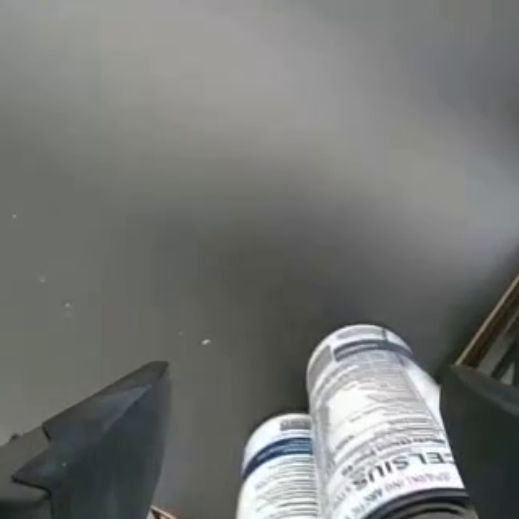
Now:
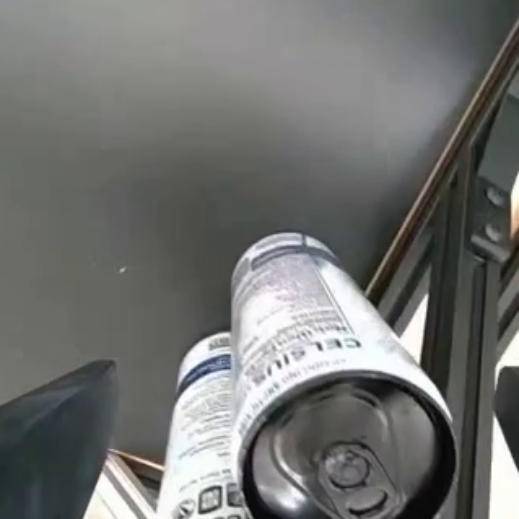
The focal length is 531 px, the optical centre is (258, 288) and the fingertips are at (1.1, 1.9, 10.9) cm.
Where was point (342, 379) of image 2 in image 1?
[445, 496]
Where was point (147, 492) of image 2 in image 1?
out of view
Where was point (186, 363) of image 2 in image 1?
[255, 440]
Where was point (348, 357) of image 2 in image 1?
[451, 474]
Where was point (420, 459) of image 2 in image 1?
out of view
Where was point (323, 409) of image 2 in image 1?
out of view
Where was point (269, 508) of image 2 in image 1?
out of view
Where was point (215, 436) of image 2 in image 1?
out of view
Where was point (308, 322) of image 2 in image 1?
[405, 430]
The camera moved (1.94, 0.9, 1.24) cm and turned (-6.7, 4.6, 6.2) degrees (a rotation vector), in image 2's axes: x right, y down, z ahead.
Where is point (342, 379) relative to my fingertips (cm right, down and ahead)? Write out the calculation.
Match in image 1: (445, 496)
Lens distortion: small
With the camera's turn undone = (445, 496) rotated by (6.7, -4.6, -6.2) degrees = (409, 405)
Parallax in x = 409 − 342 = 67 px
Pixels from centre = 409 − 258 = 151 px
Depth = (focal length × move right − pixels from centre × move ahead) / parallax = (531 × 1.94 − 151 × 1.24) / 67 = (1030.14 − 187.24) / 67 = 842.9 / 67 = 12.6 cm
Right of the camera = (x − centre x) × depth / focal length = (342 − 258) × 12.6 / 531 = 2.0 cm
Down from the camera = (y − centre y) × depth / focal length = (379 − 288) × 12.6 / 531 = 2.2 cm
From the fingertips = (right, down, depth) − fingertips = (2.0, 2.2, 12.6) − (1.1, 1.9, 10.9) = (0.9, 0.3, 1.7) cm
Would closing now pinch that exact spot? maybe
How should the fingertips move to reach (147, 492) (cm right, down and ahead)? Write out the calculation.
Match in image 1: out of view, so can't triangulate
Depth by eye ≈ 29.8 cm
Right of the camera = (x − centre x) × depth / focal length = (147 − 258) × 29.8 / 531 = -6.2 cm
Down from the camera = (y − centre y) × depth / focal length = (492 − 288) × 29.8 / 531 = 11.4 cm
From the fingertips = (right, down, depth) − fingertips = (-6.2, 11.4, 29.8) − (1.1, 1.9, 10.9) = (-7.3, 9.5, 18.9) cm
Would closing now pinch that exact spot? no
